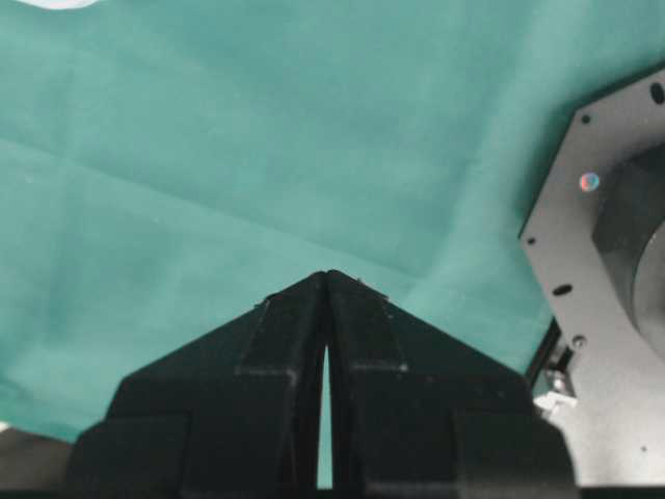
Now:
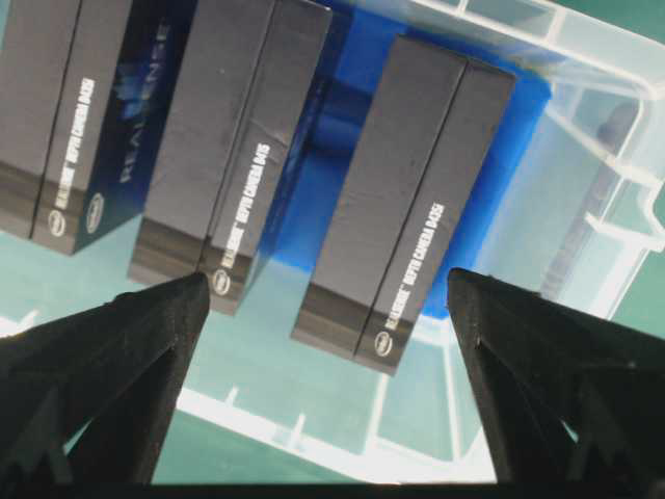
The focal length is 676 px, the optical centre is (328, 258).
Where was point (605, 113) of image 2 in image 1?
out of view
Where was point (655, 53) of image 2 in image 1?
out of view
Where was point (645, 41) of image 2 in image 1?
out of view
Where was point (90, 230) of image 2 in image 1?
out of view
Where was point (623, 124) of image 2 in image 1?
out of view
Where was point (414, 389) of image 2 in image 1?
out of view
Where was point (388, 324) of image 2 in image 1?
out of view
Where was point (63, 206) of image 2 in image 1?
out of view
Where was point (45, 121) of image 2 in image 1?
out of view
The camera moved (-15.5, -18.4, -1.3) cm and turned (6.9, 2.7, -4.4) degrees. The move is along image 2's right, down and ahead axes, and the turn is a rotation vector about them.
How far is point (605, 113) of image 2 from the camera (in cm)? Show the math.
In image 1: out of view, so can't triangulate
Depth by eye ≈ 26.6 cm
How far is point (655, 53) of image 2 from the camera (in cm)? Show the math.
In image 1: out of view, so can't triangulate
Depth by eye ≈ 21.9 cm
